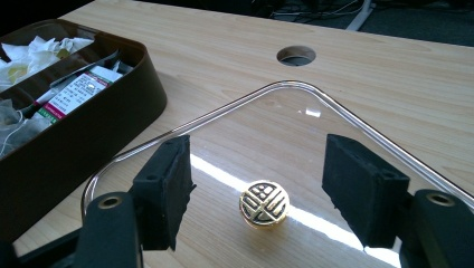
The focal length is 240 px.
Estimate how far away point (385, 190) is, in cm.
6.9
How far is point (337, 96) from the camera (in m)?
0.259
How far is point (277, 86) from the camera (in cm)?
28.1
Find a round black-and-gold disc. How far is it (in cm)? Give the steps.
Position in the image: (264, 203)
Endpoints: (239, 204), (288, 204)
Apparent size = 288 - 239 = 49 px
Actual size ≈ 3.2 cm
Distance from the camera = focal length × actual size / apparent size = 240 × 3.2 / 49 = 15.7 cm
